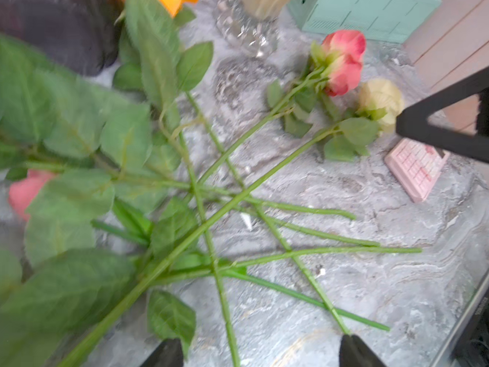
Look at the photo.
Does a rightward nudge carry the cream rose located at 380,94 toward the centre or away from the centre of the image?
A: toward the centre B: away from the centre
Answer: B: away from the centre
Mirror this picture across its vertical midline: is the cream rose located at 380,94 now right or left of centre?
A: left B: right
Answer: A: left
